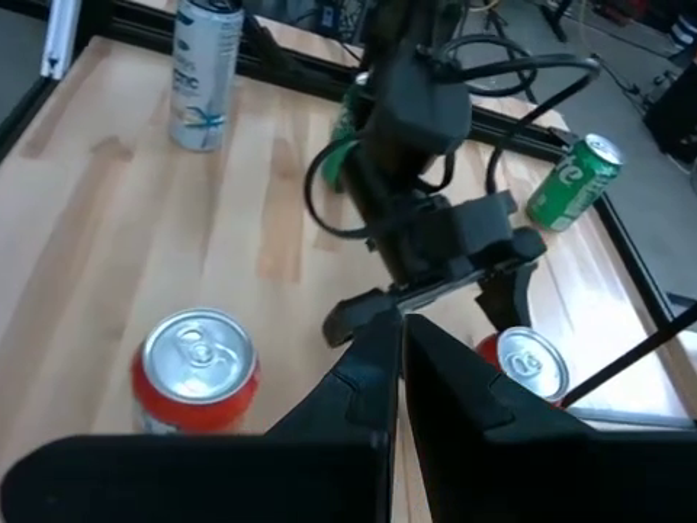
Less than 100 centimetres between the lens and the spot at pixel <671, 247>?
Nope

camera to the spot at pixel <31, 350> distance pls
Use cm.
It's 33.4 centimetres away.

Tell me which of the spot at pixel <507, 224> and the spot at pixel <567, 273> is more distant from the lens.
The spot at pixel <567, 273> is further.

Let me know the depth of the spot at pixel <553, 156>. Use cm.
Estimated at 74.9 centimetres.

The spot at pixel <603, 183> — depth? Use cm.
Approximately 55.9 centimetres.

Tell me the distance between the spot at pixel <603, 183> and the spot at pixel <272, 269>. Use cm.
approx 41.0 centimetres

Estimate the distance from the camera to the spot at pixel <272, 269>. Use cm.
Maybe 44.4 centimetres.

